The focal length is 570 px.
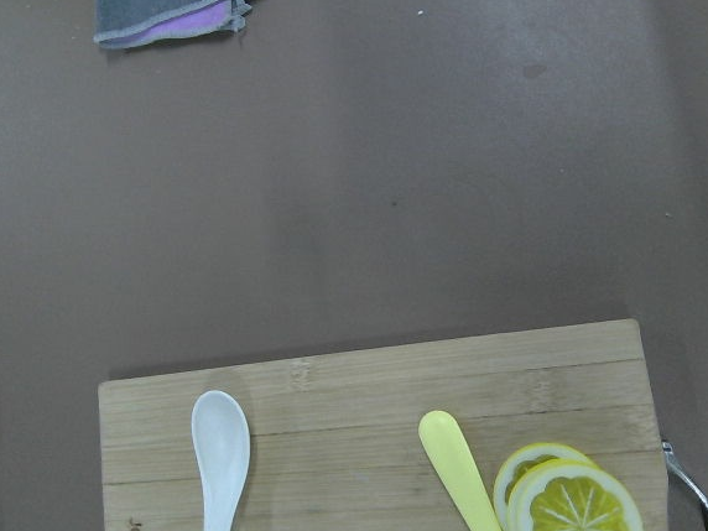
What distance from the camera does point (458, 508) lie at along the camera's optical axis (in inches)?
12.05

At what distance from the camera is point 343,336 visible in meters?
0.352

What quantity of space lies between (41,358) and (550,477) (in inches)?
13.73

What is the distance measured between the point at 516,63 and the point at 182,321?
26.8cm

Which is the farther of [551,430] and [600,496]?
[551,430]

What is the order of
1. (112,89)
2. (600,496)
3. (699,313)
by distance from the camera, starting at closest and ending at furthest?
(600,496)
(699,313)
(112,89)

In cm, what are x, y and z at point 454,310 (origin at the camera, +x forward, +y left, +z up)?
(33.3, -5.9, -2.6)

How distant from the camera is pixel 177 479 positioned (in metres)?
0.360

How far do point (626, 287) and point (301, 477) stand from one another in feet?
0.696

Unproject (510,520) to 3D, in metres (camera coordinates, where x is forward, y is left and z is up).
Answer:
(0.286, -0.078, -0.127)

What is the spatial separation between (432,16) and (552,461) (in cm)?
26.9

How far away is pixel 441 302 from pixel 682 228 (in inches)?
5.37

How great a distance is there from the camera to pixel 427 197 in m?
0.345

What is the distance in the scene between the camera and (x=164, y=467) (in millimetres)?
364

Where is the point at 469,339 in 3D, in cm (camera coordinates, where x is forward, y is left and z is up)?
(31.5, -6.4, -4.1)

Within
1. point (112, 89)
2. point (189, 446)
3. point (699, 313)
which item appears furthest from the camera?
point (112, 89)

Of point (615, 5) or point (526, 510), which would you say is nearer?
point (526, 510)

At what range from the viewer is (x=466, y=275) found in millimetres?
334

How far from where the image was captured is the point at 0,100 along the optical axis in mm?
453

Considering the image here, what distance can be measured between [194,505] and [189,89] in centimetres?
27.5

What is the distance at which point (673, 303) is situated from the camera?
0.985 ft

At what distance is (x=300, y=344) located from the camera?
36.0cm
